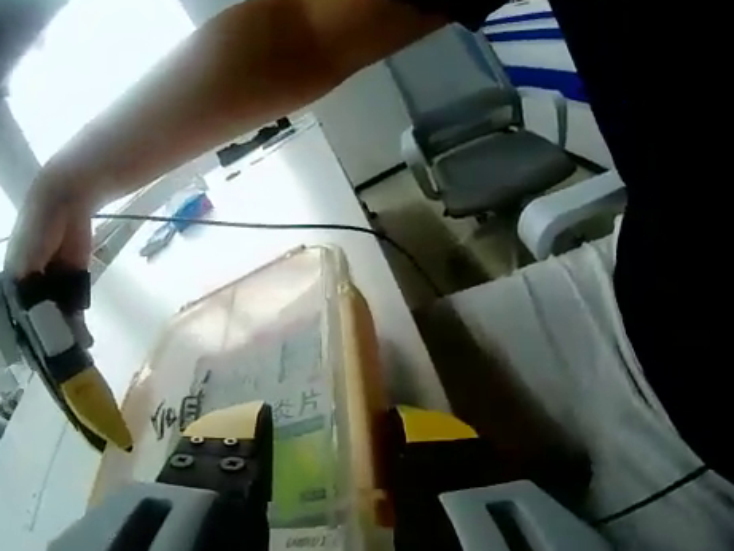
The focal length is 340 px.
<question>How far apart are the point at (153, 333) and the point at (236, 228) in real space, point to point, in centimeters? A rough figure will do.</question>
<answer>The segment joining the point at (153, 333) and the point at (236, 228) has a length of 27 centimetres.</answer>
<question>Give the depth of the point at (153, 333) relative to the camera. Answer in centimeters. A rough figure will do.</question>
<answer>From the lens, the point at (153, 333) is about 45 centimetres away.</answer>
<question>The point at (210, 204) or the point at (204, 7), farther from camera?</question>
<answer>From the camera's viewpoint, the farther of the point at (210, 204) and the point at (204, 7) is the point at (204, 7).</answer>
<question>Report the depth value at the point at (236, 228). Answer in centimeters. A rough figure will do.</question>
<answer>Seen from the camera, the point at (236, 228) lies at a depth of 62 centimetres.</answer>
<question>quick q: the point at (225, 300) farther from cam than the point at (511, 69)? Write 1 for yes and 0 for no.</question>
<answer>0</answer>
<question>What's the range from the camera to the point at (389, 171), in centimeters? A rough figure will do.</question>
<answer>From the lens, the point at (389, 171) is about 241 centimetres away.</answer>
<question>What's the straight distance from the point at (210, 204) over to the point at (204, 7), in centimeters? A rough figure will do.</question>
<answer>The segment joining the point at (210, 204) and the point at (204, 7) has a length of 173 centimetres.</answer>
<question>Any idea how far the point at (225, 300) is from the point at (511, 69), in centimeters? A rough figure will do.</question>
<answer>The distance separating the point at (225, 300) and the point at (511, 69) is roughly 203 centimetres.</answer>
